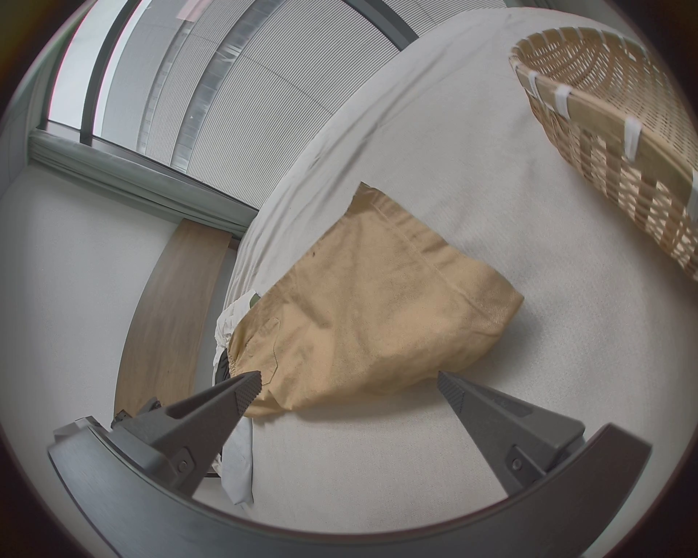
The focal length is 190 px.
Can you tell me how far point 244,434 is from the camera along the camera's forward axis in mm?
321

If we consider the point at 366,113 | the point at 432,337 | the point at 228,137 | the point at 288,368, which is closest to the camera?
the point at 432,337

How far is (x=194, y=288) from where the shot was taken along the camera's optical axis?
2.967 ft

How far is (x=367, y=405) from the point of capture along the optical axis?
153mm

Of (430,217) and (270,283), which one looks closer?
(430,217)

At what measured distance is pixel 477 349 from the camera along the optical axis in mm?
83

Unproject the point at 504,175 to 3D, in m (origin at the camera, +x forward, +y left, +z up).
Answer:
(0.117, -0.131, 0.088)

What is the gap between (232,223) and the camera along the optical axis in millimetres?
1166

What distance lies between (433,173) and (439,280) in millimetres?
132

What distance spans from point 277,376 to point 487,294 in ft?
0.823

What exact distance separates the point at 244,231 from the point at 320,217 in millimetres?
1170

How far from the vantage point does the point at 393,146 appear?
0.250 m

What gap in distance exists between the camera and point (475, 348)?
84 millimetres

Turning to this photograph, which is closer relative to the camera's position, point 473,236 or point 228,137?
point 473,236

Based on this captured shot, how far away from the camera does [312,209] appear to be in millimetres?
387

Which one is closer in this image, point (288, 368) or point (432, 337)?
point (432, 337)

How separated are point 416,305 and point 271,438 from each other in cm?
34.4

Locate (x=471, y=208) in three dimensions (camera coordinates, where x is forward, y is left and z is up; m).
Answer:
(0.135, -0.104, 0.060)

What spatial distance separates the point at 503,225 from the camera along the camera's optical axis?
111 mm

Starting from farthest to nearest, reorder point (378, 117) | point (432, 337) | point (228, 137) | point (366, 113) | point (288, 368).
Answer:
point (228, 137) > point (366, 113) > point (378, 117) > point (288, 368) > point (432, 337)

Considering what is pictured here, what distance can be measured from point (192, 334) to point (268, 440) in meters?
0.847

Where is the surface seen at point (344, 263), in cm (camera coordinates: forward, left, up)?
(23.0, 0.5, 2.0)

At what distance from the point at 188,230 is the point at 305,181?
1.092 m
